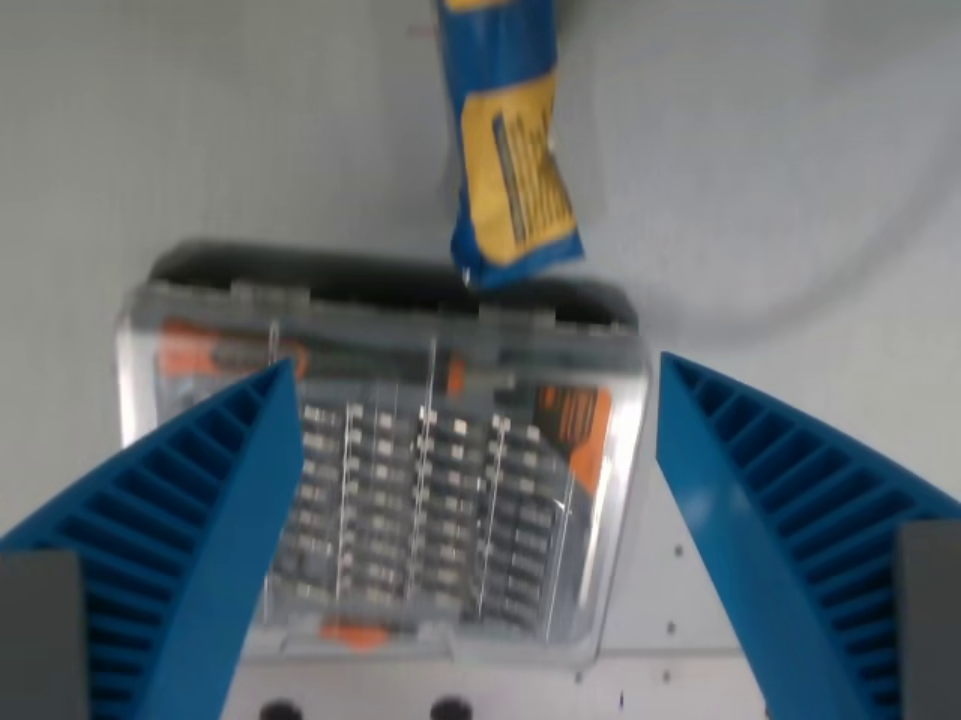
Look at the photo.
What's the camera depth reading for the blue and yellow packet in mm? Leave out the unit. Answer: 265
